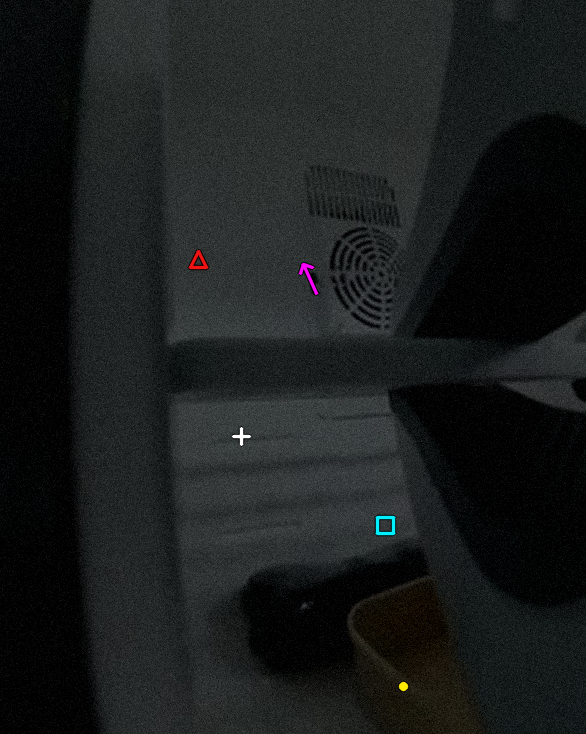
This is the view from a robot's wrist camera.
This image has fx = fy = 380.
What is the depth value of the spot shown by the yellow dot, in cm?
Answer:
12.9 cm.
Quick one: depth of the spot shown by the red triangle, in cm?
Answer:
24.8 cm.
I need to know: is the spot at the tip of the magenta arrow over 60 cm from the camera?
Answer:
No.
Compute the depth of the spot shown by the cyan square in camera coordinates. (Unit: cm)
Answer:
28.0 cm.
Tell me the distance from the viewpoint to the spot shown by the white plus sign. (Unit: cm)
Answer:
25.1 cm.
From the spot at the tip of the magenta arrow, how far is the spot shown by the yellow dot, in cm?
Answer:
25.4 cm.
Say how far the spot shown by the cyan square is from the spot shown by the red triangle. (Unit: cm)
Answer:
23.4 cm.
